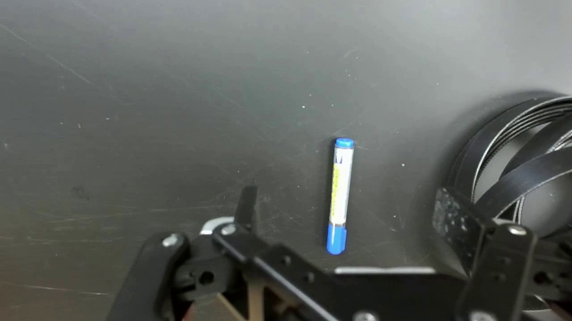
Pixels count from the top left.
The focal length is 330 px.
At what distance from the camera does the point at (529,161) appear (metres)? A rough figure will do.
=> 0.28 metres
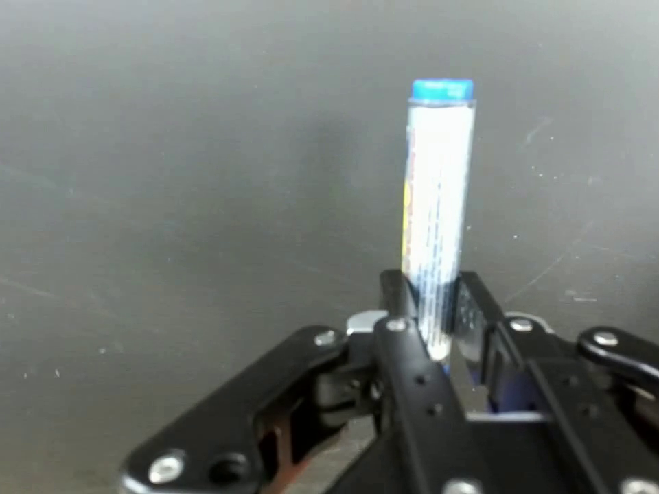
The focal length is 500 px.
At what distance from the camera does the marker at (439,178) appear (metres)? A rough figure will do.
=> 0.15 metres
